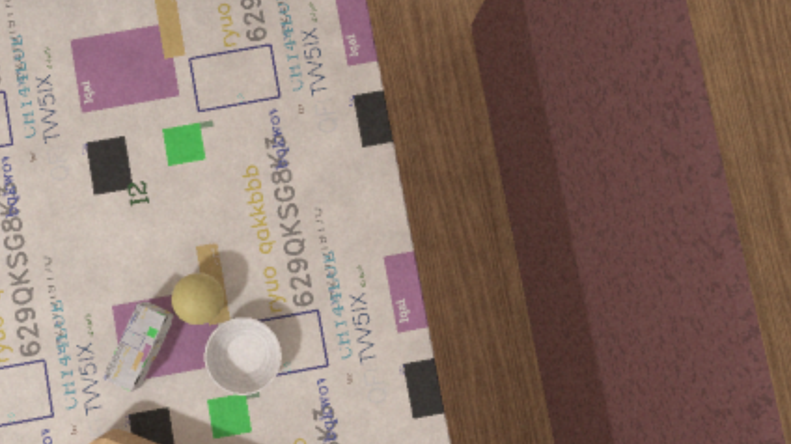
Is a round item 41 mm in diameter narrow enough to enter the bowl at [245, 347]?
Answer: yes
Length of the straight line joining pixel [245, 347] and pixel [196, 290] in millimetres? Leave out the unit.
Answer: 101
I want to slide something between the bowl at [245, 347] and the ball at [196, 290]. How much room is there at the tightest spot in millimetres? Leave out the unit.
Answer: 10
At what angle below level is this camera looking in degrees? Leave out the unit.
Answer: 83
